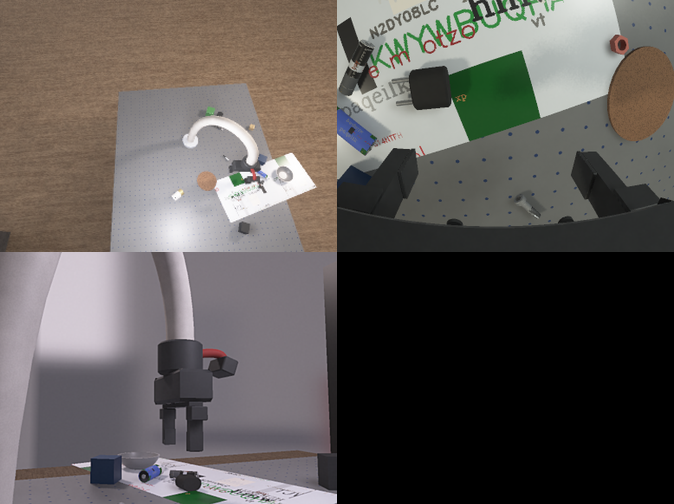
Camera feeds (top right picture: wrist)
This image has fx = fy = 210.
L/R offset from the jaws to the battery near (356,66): 0.11 metres to the left
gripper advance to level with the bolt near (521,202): 0.06 metres
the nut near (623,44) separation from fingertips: 0.16 metres
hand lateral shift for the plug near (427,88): 0.05 metres to the left
